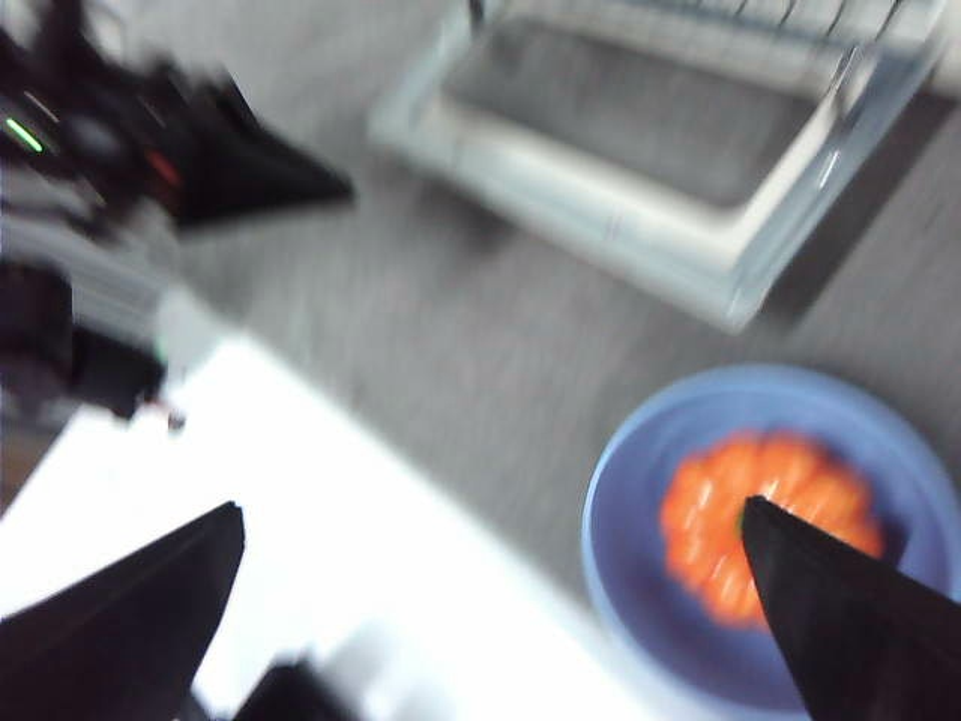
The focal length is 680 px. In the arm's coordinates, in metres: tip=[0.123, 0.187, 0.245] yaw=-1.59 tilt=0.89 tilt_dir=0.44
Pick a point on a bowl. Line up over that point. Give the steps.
Bowl: pixel (637, 601)
Spot straight below the gripper: (705, 593)
Gap right in the picture ≈ -0.032 m
Gap up in the picture ≈ -0.002 m
Picture right, in the arm's axes = (cos(yaw), sin(yaw)) = (cos(-1.59), sin(-1.59)) = (-0.019, -1.000)
Picture up, in the arm's axes = (-sin(yaw), cos(yaw)) = (1.000, -0.019)
Move = gap right × picture right + gap up × picture up = -0.032 × (-0.019, -1.000) + (-0.002) × (1.000, -0.019) = (-0.001, 0.032) m
New position = tip + move = (0.123, 0.187) + (-0.001, 0.032) = (0.122, 0.219) m
Length of the move = √((-0.001)² + 0.032²) = 0.032 m
Lined up to begin with (within 0.02 m)? 0.032 ≥ 0.02, so no
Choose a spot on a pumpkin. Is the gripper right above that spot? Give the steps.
Pumpkin: pixel (706, 527)
Spot straight below the gripper: (705, 593)
Gap right in the picture ≈ 0.004 m
Gap up in the picture ≈ 0.025 m
Picture right, in the arm's axes = (cos(yaw), sin(yaw)) = (cos(-1.59), sin(-1.59)) = (-0.019, -1.000)
Picture up, in the arm's axes = (-sin(yaw), cos(yaw)) = (1.000, -0.019)
Move = gap right × picture right + gap up × picture up = 0.004 × (-0.019, -1.000) + 0.025 × (1.000, -0.019) = (0.025, -0.004) m
New position = tip + move = (0.123, 0.187) + (0.025, -0.004) = (0.148, 0.183) m
Length of the move = √(0.025² + (-0.004)²) = 0.025 m
Lined up (within 0.02 m)? 0.025 ≥ 0.02, so no
